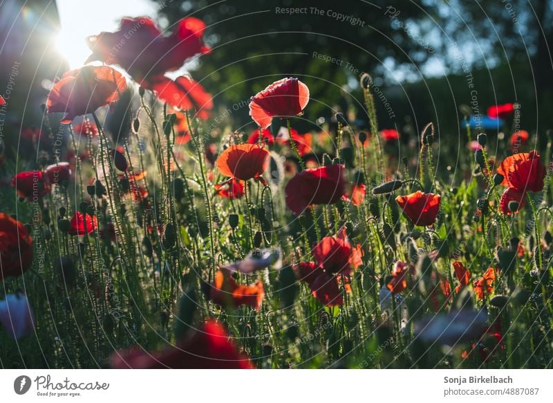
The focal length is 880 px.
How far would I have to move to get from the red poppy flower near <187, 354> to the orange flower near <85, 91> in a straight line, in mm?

264 mm

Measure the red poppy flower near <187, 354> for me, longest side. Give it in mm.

82 mm

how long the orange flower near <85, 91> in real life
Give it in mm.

64 mm

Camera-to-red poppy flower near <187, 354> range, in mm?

520 mm

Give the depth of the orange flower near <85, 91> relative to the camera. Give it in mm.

690 mm

